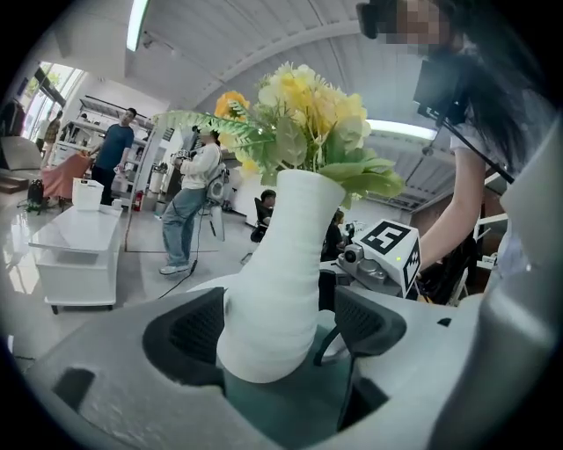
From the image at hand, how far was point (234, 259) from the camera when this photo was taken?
1.95 m

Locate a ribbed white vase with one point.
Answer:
(277,282)

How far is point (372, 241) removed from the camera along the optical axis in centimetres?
16.7

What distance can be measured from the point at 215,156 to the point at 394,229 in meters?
1.43

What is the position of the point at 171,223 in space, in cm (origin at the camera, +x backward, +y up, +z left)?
(-102.1, 0.2, 102.5)

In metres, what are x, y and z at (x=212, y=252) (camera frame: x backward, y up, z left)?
(-1.863, -0.439, 1.055)

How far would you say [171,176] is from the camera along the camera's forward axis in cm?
385.0

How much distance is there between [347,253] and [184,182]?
141.6 cm

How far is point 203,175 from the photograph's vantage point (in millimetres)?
1117

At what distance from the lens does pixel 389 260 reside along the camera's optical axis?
0.12 metres

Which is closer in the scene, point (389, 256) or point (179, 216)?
point (389, 256)

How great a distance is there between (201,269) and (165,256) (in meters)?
0.46

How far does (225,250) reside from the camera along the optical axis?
7.002 ft

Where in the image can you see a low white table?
(76, 254)

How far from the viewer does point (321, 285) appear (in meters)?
0.19

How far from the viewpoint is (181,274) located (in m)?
1.09

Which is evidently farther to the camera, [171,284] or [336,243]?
[336,243]

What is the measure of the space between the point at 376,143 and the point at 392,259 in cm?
304.6

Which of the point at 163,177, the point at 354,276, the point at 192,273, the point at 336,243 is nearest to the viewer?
the point at 354,276
